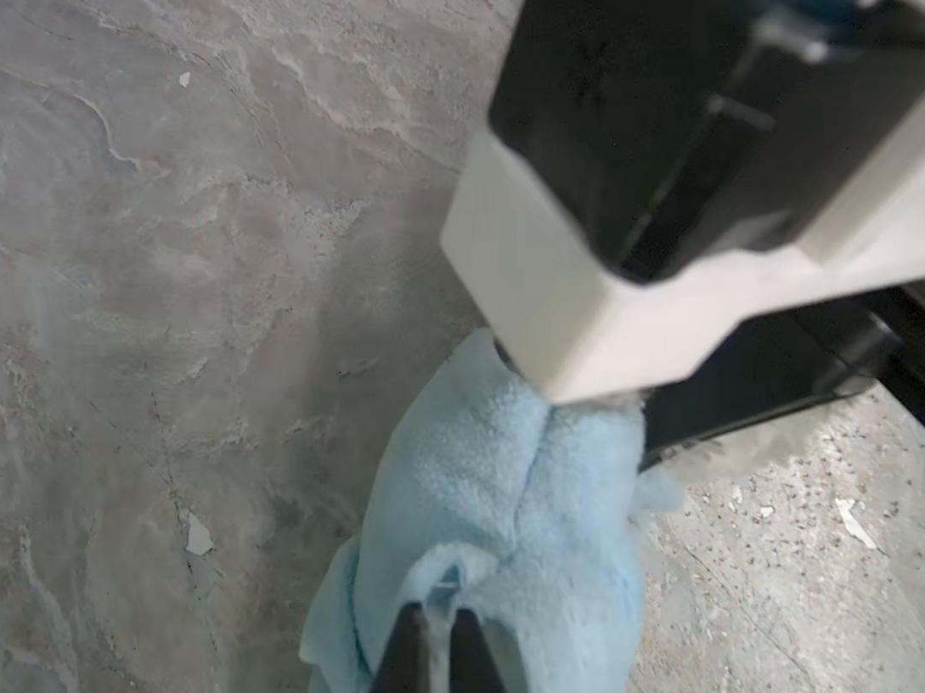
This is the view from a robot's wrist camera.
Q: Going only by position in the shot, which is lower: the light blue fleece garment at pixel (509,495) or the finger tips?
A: the finger tips
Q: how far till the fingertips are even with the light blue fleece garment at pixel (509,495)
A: 3.7 cm
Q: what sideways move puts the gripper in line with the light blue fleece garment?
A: 1.9 cm to the right
